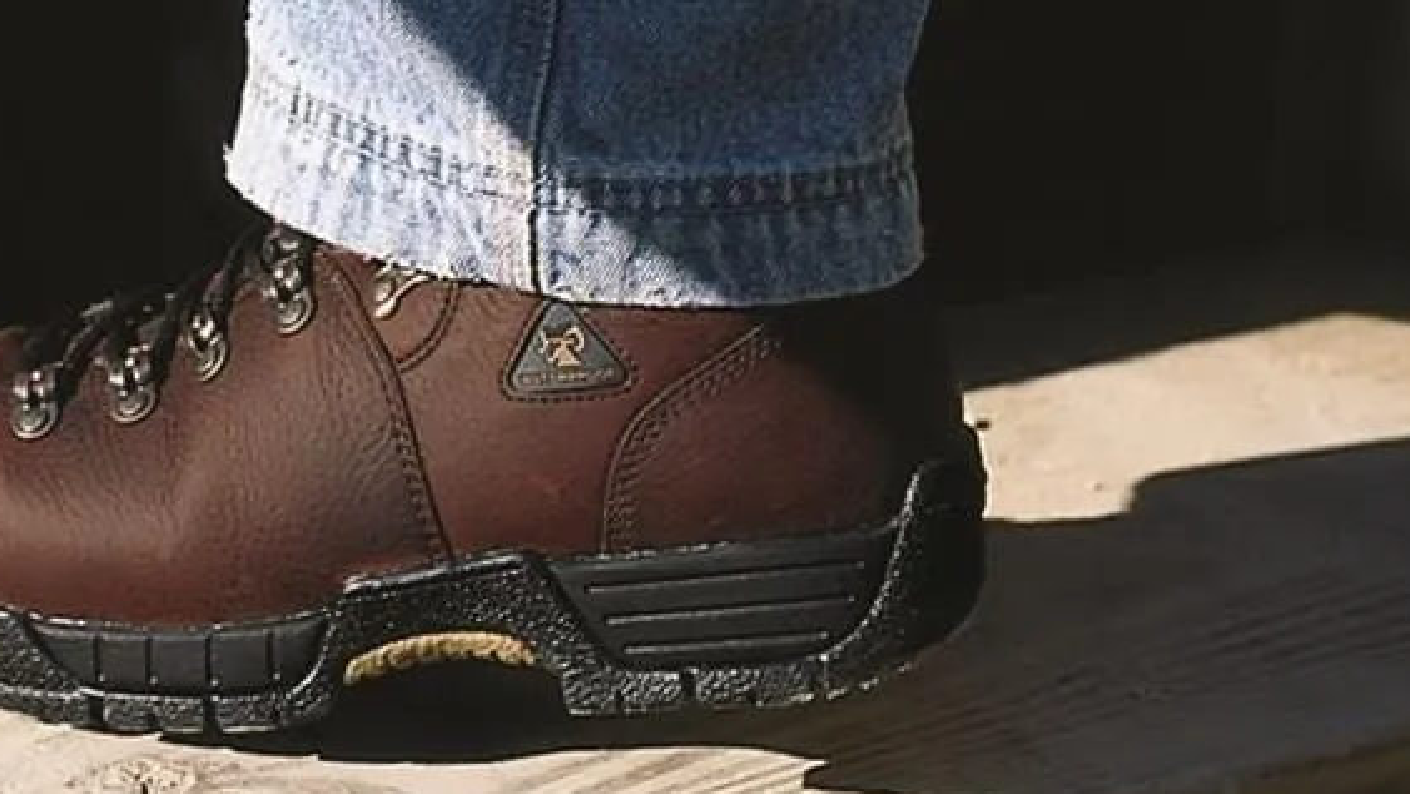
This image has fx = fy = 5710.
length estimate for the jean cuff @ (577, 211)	0.6 feet
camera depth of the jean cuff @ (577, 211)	4.8 feet
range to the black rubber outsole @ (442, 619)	5.0 feet
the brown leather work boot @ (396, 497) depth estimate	5.0 feet
